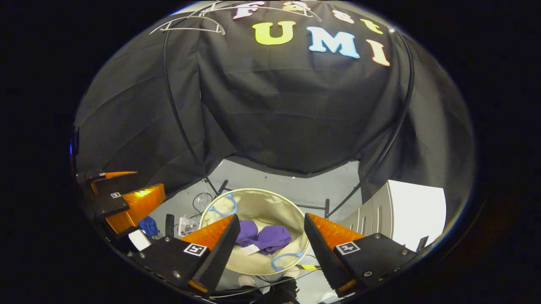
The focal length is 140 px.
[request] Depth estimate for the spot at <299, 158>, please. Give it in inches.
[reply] It's 45.5 inches away.
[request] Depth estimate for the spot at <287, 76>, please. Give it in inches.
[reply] It's 28.5 inches away.
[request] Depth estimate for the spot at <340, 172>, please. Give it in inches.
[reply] It's 48.7 inches away.
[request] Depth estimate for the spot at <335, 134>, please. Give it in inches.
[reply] It's 37.0 inches away.
